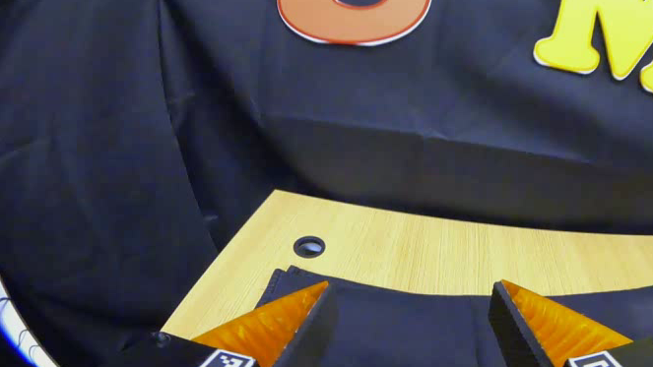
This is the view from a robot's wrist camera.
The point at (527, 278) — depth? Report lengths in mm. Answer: around 445 mm
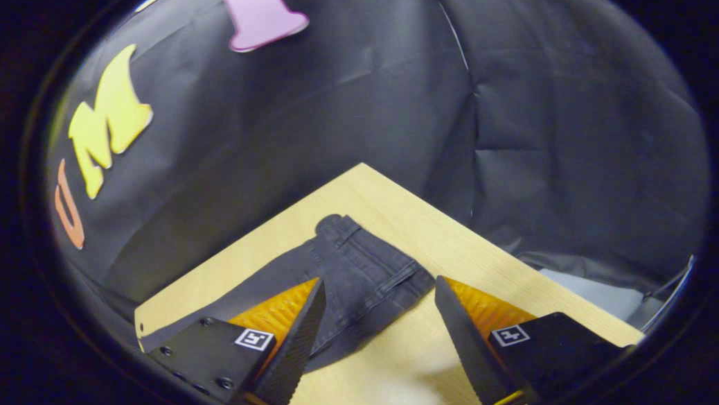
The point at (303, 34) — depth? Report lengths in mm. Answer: around 309 mm
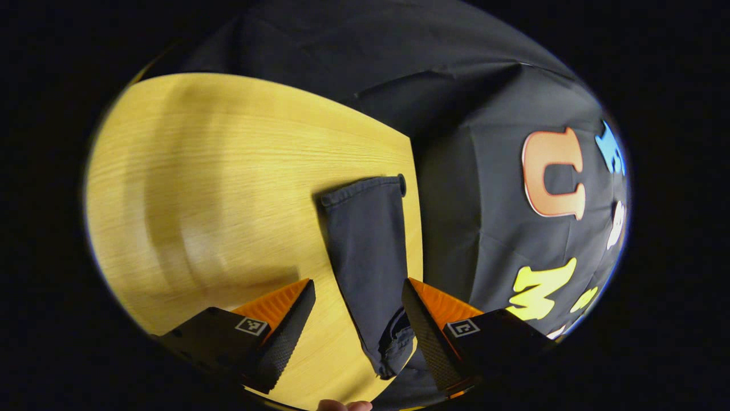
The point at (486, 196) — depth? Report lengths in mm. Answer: around 436 mm
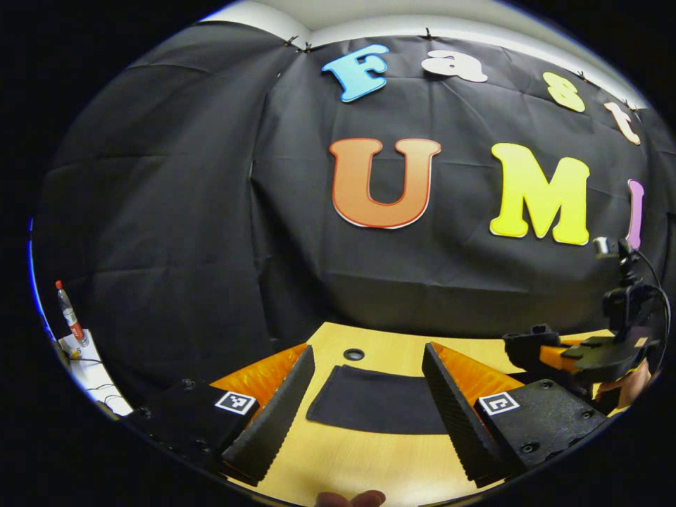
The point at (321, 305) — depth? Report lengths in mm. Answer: around 758 mm
